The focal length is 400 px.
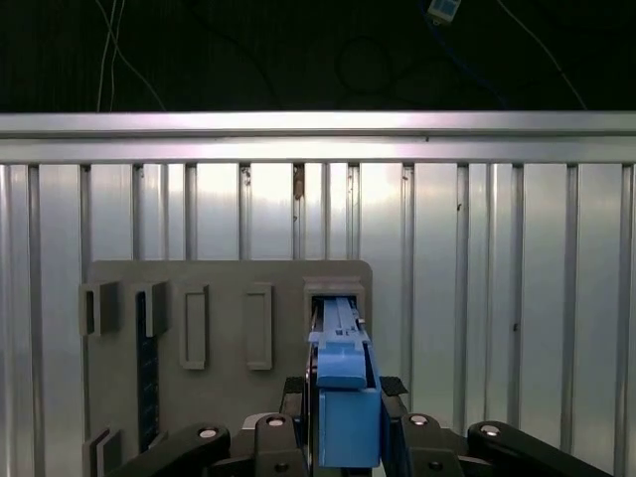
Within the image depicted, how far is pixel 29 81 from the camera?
3.679 feet

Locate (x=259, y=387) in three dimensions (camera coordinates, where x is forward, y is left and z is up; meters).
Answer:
(0.285, 0.040, -0.104)

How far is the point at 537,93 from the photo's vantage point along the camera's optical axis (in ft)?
3.496

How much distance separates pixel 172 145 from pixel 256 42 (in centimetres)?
93.7

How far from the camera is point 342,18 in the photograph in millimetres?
1077

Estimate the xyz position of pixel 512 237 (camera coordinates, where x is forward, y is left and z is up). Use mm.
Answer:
(289, -145, 4)

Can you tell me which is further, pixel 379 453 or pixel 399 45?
pixel 399 45

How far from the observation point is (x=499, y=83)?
106.8 centimetres

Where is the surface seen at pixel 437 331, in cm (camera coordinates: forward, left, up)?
(29.1, -9.0, -6.5)

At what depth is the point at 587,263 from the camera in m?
0.287

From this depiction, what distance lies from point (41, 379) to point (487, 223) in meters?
0.357

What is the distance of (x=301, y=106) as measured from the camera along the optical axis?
109.2 cm

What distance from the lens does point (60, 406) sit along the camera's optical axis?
29.8 cm

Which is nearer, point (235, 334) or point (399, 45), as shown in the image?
point (235, 334)

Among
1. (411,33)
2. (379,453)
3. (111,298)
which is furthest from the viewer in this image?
(411,33)

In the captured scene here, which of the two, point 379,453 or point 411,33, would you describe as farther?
point 411,33

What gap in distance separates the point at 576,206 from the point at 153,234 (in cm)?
31.3

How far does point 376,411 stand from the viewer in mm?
128

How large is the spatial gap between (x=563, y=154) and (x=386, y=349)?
0.631ft

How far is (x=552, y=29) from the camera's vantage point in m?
1.062

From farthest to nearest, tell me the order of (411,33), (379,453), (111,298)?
(411,33) > (111,298) > (379,453)

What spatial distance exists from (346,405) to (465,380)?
19.9 cm

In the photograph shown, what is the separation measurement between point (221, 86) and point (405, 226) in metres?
0.970
